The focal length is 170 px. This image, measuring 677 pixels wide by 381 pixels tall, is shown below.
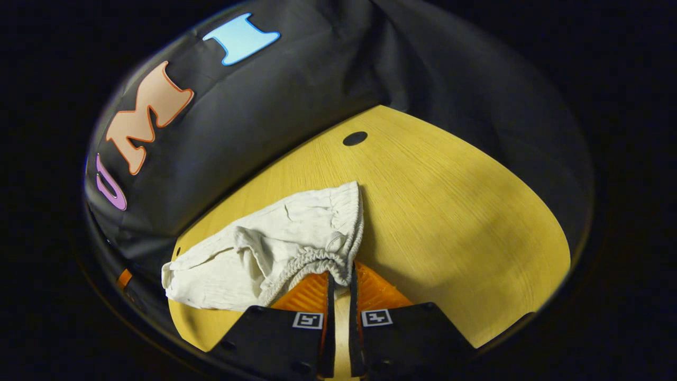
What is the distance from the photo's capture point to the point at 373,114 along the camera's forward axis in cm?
37.3

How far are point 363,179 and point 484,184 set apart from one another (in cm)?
16.9

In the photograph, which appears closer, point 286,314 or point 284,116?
point 286,314

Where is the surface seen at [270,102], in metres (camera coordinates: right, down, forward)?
(-0.155, -0.236, 0.308)

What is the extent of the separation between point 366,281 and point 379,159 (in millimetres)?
203

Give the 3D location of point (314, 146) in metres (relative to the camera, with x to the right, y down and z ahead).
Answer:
(-0.056, -0.129, 0.381)

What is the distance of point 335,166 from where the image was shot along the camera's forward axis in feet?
0.96

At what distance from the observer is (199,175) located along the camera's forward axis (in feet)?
1.17

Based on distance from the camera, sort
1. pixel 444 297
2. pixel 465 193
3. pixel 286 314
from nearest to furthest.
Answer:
pixel 286 314
pixel 444 297
pixel 465 193

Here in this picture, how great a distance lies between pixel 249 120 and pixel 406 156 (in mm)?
348

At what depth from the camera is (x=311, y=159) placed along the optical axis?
0.35 m

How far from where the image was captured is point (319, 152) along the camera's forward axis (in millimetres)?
353

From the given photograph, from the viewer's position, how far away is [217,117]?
0.28 meters

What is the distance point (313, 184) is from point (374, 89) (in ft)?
1.11

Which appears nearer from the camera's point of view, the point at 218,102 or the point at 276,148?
the point at 218,102

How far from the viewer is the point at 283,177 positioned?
1.157ft

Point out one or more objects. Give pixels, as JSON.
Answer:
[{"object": "gathered elastic waist", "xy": [317, 259]}]

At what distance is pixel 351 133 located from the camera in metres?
0.35
